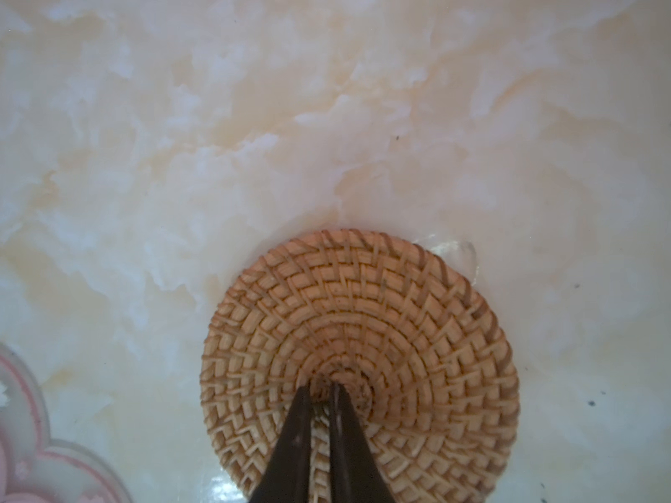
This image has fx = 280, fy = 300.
<question>What's the distance to the rattan coaster at (392, 305) from the camera position?</question>
<answer>0.094 m</answer>
<question>Work out how far the surface at (410, 419) is from the camera's viewpoint.</question>
<answer>0.096 m</answer>
<question>how far away is the surface at (497, 344) from the camera in this shot</question>
<answer>0.093 m</answer>
<question>What is the distance between the rattan coaster at (392, 305) and the surface at (410, 419), measured point to point?</question>
<answer>0.036 m</answer>
<question>I want to know how far the surface at (412, 203) is from the camera.</question>
<answer>0.098 m</answer>
<question>At what distance from the camera does the surface at (224, 215) appear?</question>
<answer>0.102 m</answer>
